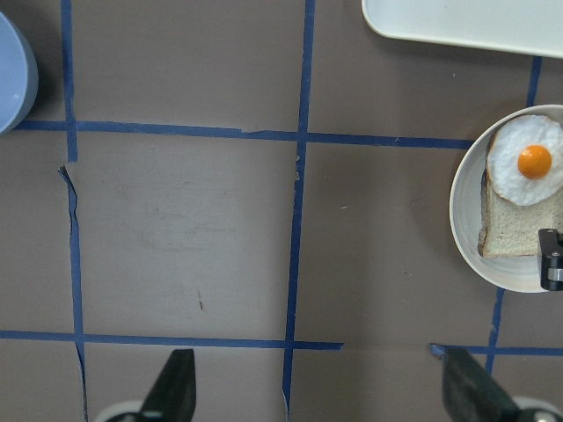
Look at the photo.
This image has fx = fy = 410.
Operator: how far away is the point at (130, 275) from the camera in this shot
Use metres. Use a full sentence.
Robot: Looking through the camera, the point at (130, 275) is about 0.454 m away.
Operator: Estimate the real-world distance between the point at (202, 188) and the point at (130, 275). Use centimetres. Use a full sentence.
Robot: The actual distance between the point at (202, 188) and the point at (130, 275) is close to 12.8 cm.
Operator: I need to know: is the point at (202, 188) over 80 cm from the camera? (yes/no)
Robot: No.
